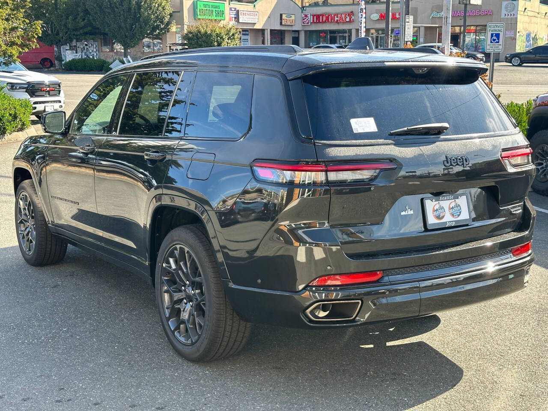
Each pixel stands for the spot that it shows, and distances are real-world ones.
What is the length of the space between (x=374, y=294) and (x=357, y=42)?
84.1 inches

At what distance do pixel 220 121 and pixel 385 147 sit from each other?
1.03 m

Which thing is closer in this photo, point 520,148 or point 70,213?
point 520,148

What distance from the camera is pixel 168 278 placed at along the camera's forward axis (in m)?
4.22

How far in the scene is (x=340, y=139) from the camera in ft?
11.1

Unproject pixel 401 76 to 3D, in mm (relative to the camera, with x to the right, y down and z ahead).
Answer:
(713, -718, 3686)

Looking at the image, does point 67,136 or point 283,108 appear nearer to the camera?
point 283,108

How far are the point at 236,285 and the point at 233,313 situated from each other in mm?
257

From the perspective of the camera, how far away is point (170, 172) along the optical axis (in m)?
4.05

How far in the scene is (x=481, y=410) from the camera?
11.3ft

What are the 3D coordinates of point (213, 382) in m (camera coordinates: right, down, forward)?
(-0.35, 1.02, 3.80)

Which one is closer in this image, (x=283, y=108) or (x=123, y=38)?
(x=283, y=108)

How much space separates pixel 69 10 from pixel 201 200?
177 feet

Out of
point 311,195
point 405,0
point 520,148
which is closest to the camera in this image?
point 311,195

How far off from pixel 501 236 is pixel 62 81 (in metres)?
35.3

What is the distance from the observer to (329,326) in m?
3.42

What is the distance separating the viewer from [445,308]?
3.57 m

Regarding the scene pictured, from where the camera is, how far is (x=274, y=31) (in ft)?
225

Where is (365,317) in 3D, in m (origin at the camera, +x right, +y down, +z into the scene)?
(0.47, 0.57, 3.39)

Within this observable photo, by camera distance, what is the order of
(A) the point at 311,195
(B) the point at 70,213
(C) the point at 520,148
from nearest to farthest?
(A) the point at 311,195 → (C) the point at 520,148 → (B) the point at 70,213

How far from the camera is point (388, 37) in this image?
24.9m

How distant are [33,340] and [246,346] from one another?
4.70ft

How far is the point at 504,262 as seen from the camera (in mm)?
3797
